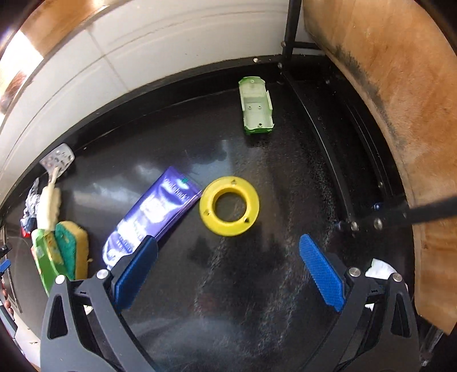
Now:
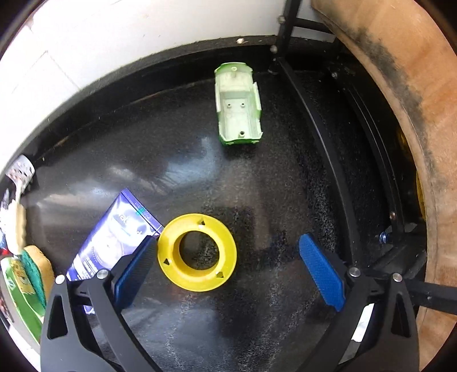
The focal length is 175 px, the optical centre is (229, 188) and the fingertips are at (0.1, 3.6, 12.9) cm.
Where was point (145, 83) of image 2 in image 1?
[185, 89]
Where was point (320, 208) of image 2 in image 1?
[320, 178]
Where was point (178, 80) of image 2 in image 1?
[210, 89]
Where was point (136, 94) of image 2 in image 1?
[177, 98]
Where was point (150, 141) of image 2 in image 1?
[189, 133]
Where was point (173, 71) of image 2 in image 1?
[206, 82]
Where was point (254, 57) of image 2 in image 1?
[265, 72]
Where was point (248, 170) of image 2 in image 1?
[265, 151]
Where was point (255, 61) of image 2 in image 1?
[266, 75]
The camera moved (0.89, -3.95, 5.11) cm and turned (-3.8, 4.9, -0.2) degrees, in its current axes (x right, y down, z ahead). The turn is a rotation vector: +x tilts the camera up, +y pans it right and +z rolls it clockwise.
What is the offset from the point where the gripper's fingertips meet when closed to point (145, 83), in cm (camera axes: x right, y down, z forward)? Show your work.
Match in image 1: (185, 89)
Lens distortion: too large to triangulate
Estimated depth: about 13.8 cm
Right of the camera: about -8.5 cm
Down from the camera: about -10.5 cm
From the fingertips = (right, down, depth) - fingertips = (-8.5, -10.5, 13.8) - (0.1, 3.6, 12.9) = (-8.6, -14.1, 0.9) cm
Would the fingertips close on that exact spot? no
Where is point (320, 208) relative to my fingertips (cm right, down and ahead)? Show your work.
Match in image 1: (320, 178)
Lens distortion: noticeable, but triangulation still works here
With the camera's turn undone = (320, 178) rotated by (3.8, -4.9, 0.2) degrees = (302, 167)
Shift in y = 167 - 208 = -41 px
Pixels from centre = 167 - 188 = -21 px
Depth = (focal length * move down - pixels from centre * move ahead) / shift = (175 * (-3.95) - (-21) * 5.11) / (-41) = (-691.25 - (-107.31)) / (-41) = -583.94 / (-41) = 14.2 cm
Right of the camera: about 8.2 cm
Down from the camera: about 1.8 cm
From the fingertips = (right, down, depth) - fingertips = (8.2, 1.8, 14.2) - (0.1, 3.6, 12.9) = (8.1, -1.8, 1.3) cm
Would the fingertips close on that exact spot? no
